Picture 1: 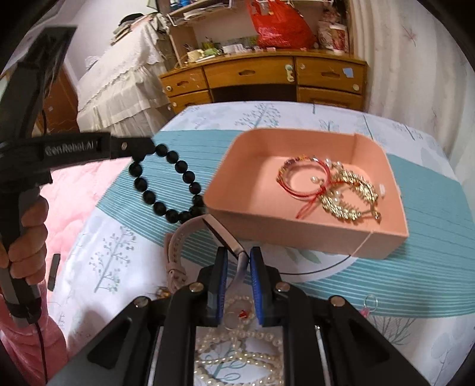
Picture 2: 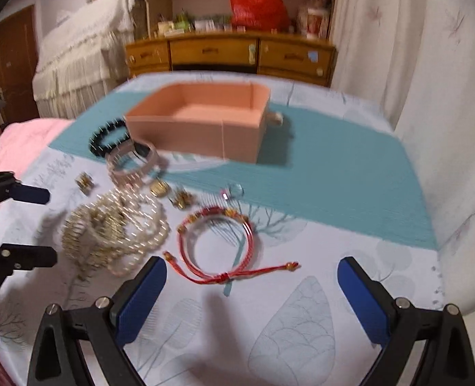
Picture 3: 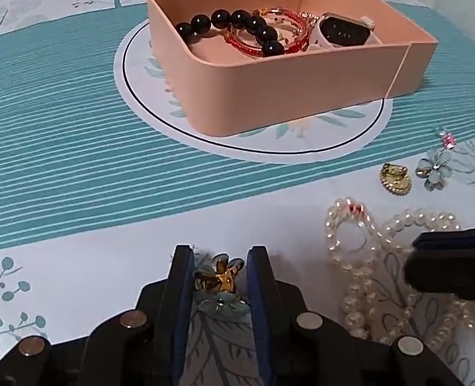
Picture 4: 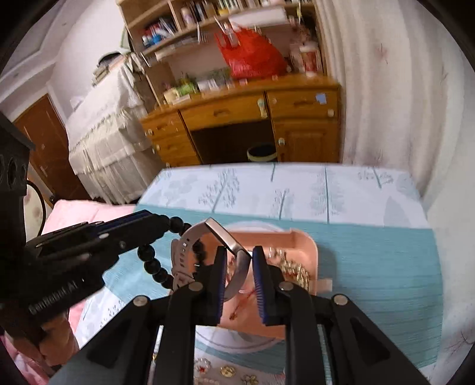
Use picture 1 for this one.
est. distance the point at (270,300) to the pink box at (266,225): 7.4 cm
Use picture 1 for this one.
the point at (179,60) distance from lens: 95.2 cm
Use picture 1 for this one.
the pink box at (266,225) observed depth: 14.1 cm
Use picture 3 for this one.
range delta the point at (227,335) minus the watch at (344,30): -10.0 cm
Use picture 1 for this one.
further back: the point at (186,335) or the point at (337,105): the point at (337,105)
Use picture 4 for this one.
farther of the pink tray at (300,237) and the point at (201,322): the pink tray at (300,237)
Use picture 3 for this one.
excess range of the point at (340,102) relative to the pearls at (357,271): 5.7 cm
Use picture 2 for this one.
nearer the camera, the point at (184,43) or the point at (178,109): the point at (178,109)
